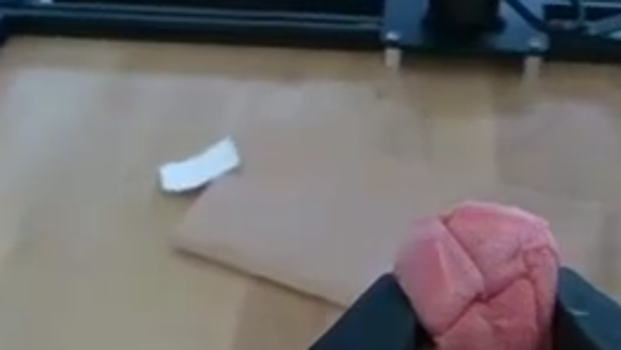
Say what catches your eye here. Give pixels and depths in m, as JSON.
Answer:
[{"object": "pink-red berry", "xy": [478, 320], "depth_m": 0.093}]

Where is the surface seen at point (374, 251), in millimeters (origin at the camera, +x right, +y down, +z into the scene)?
(37, 43, 430)

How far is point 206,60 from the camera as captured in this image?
0.601 metres

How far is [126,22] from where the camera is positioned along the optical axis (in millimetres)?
624

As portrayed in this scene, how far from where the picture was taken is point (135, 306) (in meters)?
0.426

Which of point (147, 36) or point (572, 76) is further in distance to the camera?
point (147, 36)

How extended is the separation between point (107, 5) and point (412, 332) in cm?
60.1

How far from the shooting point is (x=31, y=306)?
431 mm

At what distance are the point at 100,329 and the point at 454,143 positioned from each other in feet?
0.816

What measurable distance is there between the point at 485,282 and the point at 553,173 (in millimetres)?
409

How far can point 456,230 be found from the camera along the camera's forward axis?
0.345 feet

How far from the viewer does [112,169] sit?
0.513m

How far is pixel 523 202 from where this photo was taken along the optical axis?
0.449 metres

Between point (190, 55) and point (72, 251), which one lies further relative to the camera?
point (190, 55)

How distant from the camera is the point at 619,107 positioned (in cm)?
52.9

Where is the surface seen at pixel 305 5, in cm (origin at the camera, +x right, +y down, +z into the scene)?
(-0.2, -14.0, 63.9)

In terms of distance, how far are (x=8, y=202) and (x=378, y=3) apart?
1.038 feet

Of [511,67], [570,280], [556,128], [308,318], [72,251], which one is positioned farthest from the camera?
[511,67]
